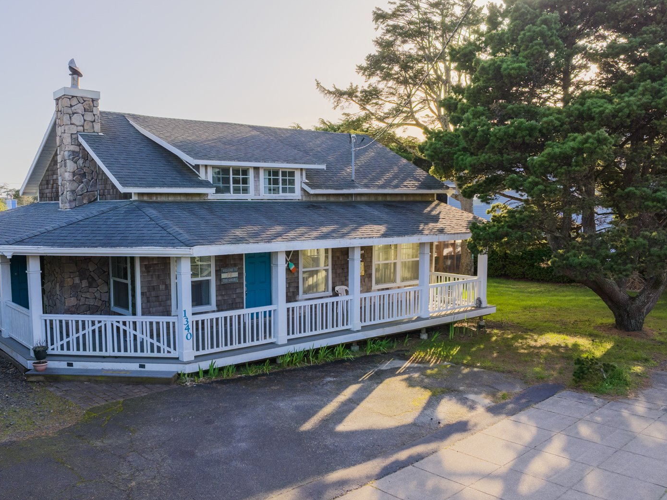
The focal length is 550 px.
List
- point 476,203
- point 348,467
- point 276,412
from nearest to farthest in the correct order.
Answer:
point 348,467 < point 276,412 < point 476,203

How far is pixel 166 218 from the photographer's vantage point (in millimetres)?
11383

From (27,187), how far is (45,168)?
1531 mm

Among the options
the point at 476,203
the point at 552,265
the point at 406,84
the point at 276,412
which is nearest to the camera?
the point at 276,412

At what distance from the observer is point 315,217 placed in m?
14.0

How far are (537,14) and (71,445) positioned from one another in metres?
14.0

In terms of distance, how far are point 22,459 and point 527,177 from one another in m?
12.0

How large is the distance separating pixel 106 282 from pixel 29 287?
2260 millimetres

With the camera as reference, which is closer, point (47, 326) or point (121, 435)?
point (121, 435)

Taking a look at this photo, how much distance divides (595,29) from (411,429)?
1147 cm

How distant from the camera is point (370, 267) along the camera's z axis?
15.8 meters

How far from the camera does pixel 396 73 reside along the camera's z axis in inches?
1111

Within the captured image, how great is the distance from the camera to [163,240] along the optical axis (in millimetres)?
10109

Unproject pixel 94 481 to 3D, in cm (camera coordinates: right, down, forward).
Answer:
(-291, 281, 637)

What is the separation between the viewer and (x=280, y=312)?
38.5ft

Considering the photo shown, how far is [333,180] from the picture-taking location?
54.5 ft

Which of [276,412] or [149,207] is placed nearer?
[276,412]

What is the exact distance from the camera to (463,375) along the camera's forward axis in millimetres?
11397

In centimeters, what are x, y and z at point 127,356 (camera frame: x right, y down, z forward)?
(-411, 213, 1059)

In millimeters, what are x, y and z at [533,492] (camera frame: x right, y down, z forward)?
(2344, 2858, 6425)

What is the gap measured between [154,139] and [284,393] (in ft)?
26.5

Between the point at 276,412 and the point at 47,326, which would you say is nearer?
the point at 276,412

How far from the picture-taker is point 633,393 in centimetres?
1043
